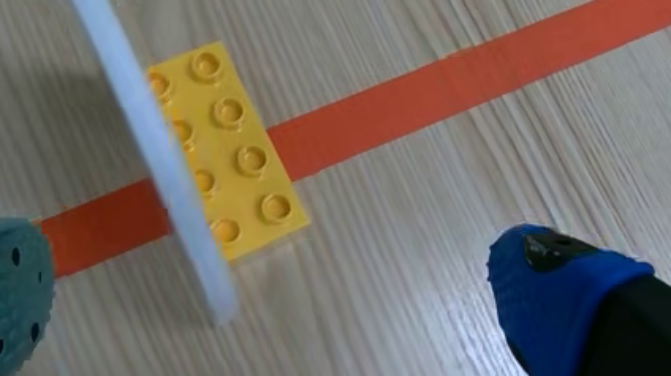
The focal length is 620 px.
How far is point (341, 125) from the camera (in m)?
0.211
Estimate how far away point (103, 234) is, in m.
0.199
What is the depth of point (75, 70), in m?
0.207
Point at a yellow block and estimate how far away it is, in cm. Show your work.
Location: (253, 209)
Endpoints: (179, 55), (269, 243)
Apparent size = √((269 - 179)² + (243 - 55)²) = 208 px
Real size ≈ 6.4 cm
Depth = focal length × real size / apparent size = 620 × 6.4 / 208 = 19.1 cm
